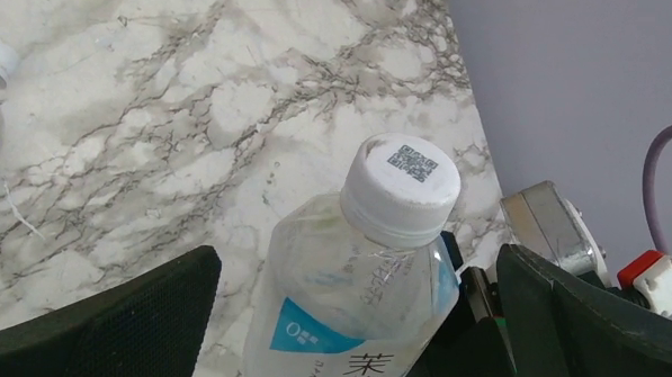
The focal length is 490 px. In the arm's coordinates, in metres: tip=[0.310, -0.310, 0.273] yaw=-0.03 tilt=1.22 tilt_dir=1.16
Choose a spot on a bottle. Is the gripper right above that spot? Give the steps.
Bottle: pixel (357, 297)
Going straight down, the gripper lands at: (356, 254)
Error right in the picture ≈ -0.008 m
Error up in the picture ≈ -0.012 m
Picture right, in the arm's axes = (cos(yaw), sin(yaw)) = (cos(-0.03), sin(-0.03)) = (1.000, -0.030)
Picture up, in the arm's axes = (-sin(yaw), cos(yaw)) = (0.030, 1.000)
Move = error right × picture right + error up × picture up = -0.008 × (1.000, -0.030) + (-0.012) × (0.030, 1.000) = (-0.008, -0.012) m
New position = tip + move = (0.310, -0.310) + (-0.008, -0.012) = (0.302, -0.322) m
Distance to move = √((-0.008)² + (-0.012)²) = 0.014 m
Lined up (within 0.02 m)? 0.014 < 0.02, so yes
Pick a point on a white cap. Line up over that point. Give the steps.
White cap: pixel (404, 185)
Going straight down, the gripper lands at: (356, 254)
Error right in the picture ≈ -0.011 m (measured parallel to the ground, though from here the point appears right of the landing spot)
Error up in the picture ≈ 0.016 m
Picture right, in the arm's axes = (cos(yaw), sin(yaw)) = (cos(-0.03), sin(-0.03)) = (1.000, -0.030)
Picture up, in the arm's axes = (-sin(yaw), cos(yaw)) = (0.030, 1.000)
Move = error right × picture right + error up × picture up = -0.011 × (1.000, -0.030) + 0.016 × (0.030, 1.000) = (-0.011, 0.016) m
New position = tip + move = (0.310, -0.310) + (-0.011, 0.016) = (0.299, -0.294) m
Distance to move = √((-0.011)² + 0.016²) = 0.019 m
Lined up before the move (within 0.02 m)? 0.019 < 0.02, so yes
